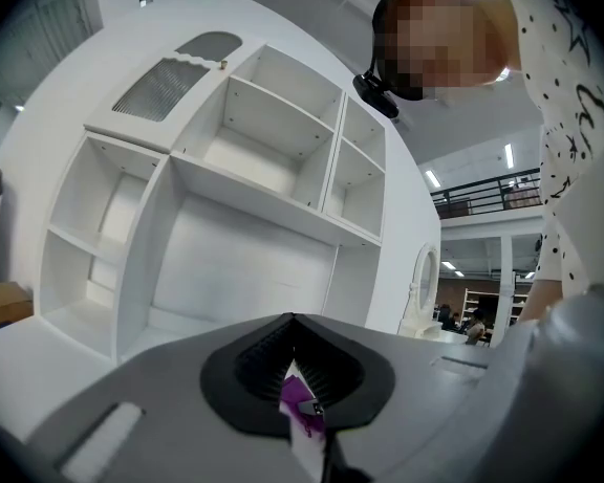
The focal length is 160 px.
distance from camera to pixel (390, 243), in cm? 98.9 cm
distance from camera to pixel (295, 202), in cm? 39.3 cm
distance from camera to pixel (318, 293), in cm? 71.1 cm
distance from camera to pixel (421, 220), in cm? 134.1 cm
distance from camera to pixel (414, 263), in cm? 121.6 cm
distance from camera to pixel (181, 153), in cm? 26.4 cm
